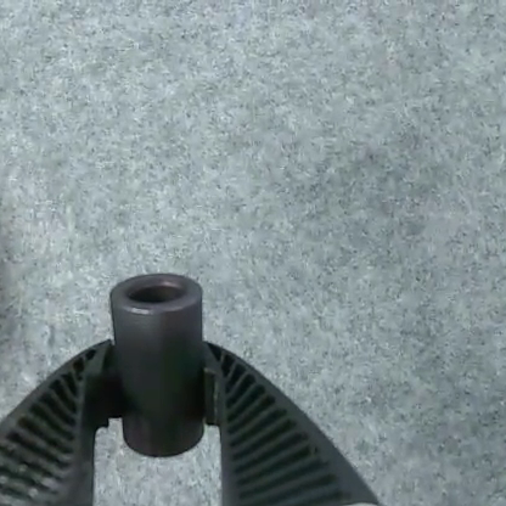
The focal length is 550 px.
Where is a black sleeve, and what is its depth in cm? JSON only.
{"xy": [156, 330], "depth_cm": 11.8}
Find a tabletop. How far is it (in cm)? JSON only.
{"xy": [397, 183], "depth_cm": 27.4}
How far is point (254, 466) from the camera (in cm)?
9.6
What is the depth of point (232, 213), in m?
0.28
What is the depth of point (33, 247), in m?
0.28
